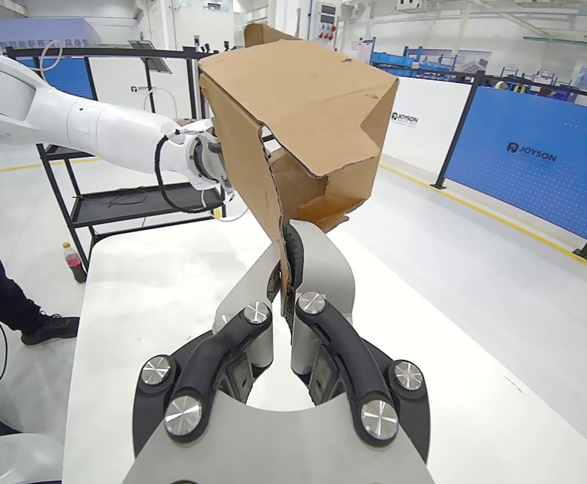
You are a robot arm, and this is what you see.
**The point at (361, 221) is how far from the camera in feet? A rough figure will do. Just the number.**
7

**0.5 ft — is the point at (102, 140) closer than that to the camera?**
No

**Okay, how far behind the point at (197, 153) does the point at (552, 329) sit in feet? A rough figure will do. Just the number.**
4

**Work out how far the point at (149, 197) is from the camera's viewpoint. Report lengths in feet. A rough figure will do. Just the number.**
5

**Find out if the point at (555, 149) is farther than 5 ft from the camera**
Yes

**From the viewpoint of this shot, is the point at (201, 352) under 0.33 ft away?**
Yes

